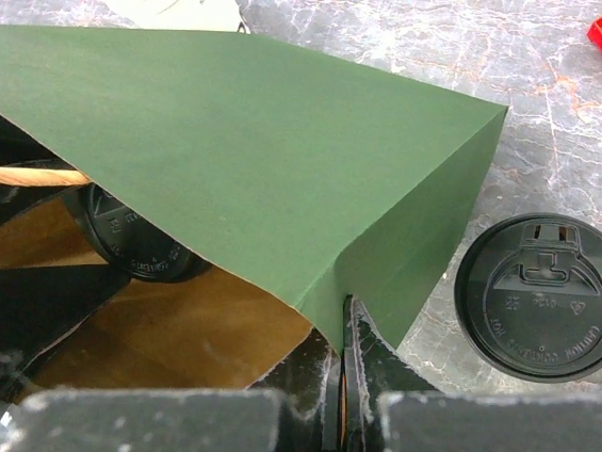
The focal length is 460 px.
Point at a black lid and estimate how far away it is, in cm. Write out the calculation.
Position in the image: (544, 281)
Endpoints: (545, 213), (545, 381)
Span in the image = 381 - 213 = 168 px
True span: about 8.5 cm
Distance = focal length * true span / span in the image = 460 * 8.5 / 168 = 23.3 cm
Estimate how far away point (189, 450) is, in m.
0.031
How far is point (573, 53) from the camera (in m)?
0.362
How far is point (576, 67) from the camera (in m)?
0.360
